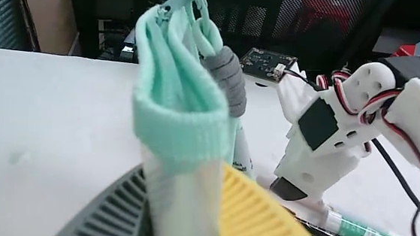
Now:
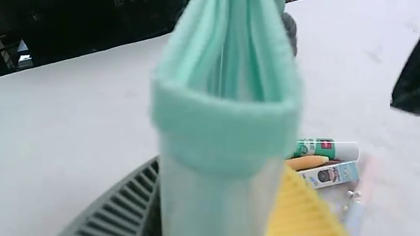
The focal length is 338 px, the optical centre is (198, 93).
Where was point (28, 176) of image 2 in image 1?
[96, 152]
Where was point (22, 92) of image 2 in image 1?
[113, 77]
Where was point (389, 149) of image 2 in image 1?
out of view
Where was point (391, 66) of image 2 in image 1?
out of view
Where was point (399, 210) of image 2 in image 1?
out of view
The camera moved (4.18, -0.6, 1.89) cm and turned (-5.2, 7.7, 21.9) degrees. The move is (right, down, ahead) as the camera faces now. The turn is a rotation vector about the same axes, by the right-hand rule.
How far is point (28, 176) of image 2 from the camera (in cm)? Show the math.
Match in image 1: (96, 152)
Lens distortion: small
Without the rotation = (96, 152) rotated by (5.2, -7.7, -21.9) degrees = (72, 167)
Disparity in x = 72 - 28 = 44 px
Pixels from centre = 72 - 198 = -126 px
Depth = (focal length * move right - pixels from centre * move ahead) / disparity = (338 * 4.18 - (-126) * 1.89) / 44 = (1412.84 - (-238.14)) / 44 = 1650.98 / 44 = 37.5 cm
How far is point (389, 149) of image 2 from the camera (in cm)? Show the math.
Match in image 1: out of view, so can't triangulate
Depth ≈ 36.2 cm
